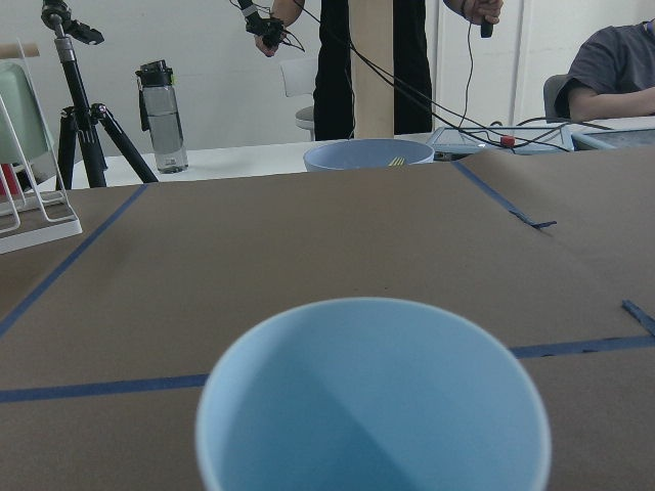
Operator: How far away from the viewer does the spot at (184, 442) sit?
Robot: 22.0 cm
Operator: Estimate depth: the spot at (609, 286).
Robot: 31.9 cm
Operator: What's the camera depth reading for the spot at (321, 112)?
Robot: 147.7 cm
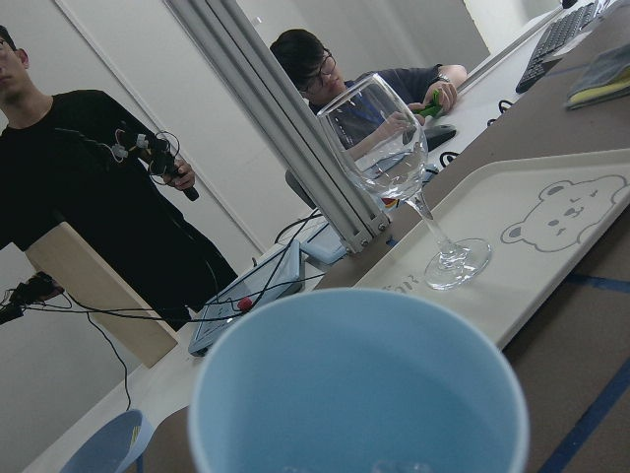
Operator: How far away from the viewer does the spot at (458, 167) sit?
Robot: 64.4 cm
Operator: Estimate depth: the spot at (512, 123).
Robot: 65.1 cm
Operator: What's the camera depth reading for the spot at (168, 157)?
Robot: 115.4 cm
